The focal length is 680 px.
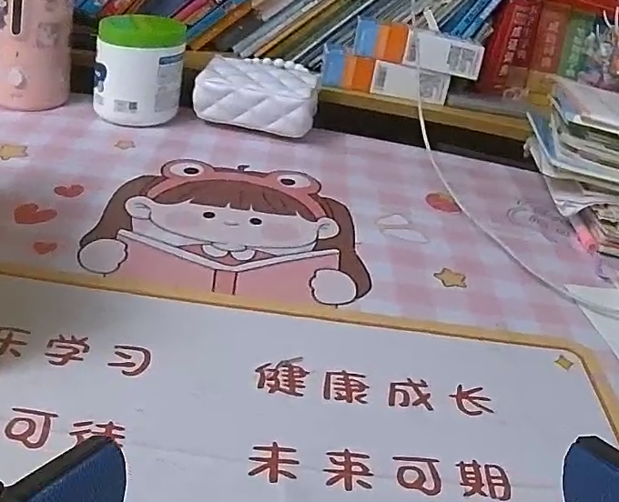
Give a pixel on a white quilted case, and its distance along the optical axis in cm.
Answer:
(257,95), 66.1 cm

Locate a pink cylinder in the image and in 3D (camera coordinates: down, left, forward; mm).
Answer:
[34, 32], at (-223, 279, 625)

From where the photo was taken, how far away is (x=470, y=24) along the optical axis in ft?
2.51

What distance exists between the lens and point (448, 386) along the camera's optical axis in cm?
39.2

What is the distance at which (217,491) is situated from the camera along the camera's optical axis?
0.30 meters

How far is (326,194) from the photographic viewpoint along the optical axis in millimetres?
595

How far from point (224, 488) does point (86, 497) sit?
203mm

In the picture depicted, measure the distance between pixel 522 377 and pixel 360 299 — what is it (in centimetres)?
12.0

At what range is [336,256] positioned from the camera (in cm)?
50.2

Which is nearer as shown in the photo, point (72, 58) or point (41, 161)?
point (41, 161)

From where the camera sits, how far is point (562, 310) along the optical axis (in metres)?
0.49

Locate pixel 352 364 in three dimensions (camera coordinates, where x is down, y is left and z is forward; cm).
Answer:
(6.7, -2.5, 39.6)

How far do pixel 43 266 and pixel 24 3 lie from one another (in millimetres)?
329

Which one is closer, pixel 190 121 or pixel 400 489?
pixel 400 489

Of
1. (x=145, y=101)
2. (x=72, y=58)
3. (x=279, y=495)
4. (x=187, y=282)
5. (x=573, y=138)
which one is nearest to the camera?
(x=279, y=495)

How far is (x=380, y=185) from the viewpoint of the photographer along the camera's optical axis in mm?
632

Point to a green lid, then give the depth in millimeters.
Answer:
[142,31], 621 millimeters

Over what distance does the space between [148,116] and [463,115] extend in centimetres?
35.0

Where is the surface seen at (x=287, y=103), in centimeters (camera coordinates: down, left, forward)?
(-14.6, 2.3, 66.0)

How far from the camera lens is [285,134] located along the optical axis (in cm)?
68.0
